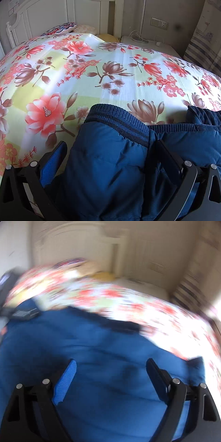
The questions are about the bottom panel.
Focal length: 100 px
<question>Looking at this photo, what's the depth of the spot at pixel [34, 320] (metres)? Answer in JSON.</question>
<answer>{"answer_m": 0.184}</answer>
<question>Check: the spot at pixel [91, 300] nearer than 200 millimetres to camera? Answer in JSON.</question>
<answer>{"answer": false}</answer>
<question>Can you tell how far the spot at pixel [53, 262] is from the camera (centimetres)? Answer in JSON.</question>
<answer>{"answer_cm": 115.2}</answer>
